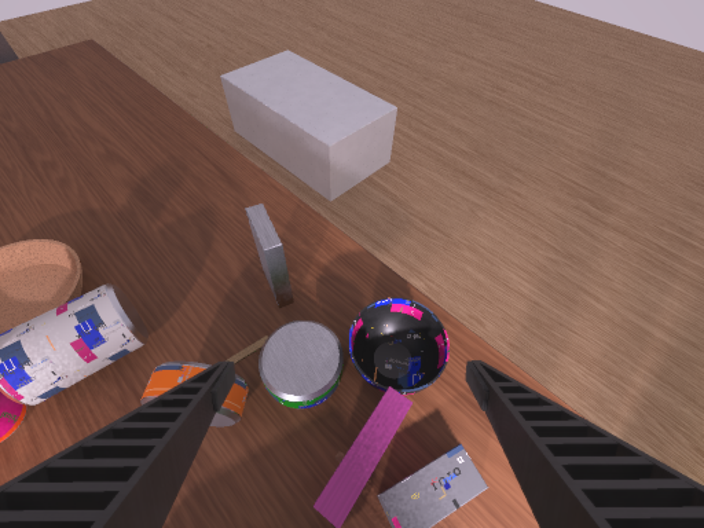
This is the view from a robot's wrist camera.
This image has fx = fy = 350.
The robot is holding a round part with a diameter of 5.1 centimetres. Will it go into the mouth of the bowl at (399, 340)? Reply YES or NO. YES.
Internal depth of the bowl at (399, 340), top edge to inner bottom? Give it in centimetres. 5.0 centimetres.
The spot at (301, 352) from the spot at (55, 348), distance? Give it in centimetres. 22.0 centimetres.
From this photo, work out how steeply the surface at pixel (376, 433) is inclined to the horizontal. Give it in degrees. 0 degrees.
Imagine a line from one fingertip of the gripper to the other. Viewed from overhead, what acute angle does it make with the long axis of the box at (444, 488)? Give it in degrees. 27 degrees.
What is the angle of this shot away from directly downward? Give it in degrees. 36 degrees.
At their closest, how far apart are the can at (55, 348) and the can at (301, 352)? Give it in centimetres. 12.2 centimetres.
